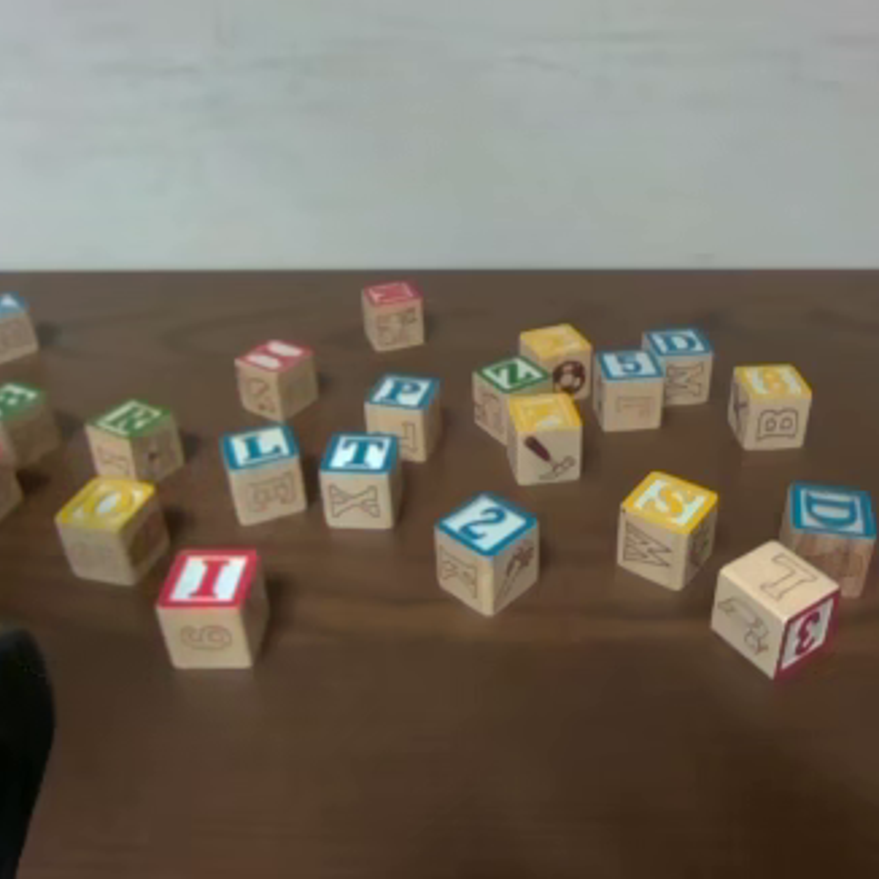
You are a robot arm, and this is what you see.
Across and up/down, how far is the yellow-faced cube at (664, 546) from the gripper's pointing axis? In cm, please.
right 6.9 centimeters, then down 12.6 centimeters
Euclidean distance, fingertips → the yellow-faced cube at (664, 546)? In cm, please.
25.7 centimeters
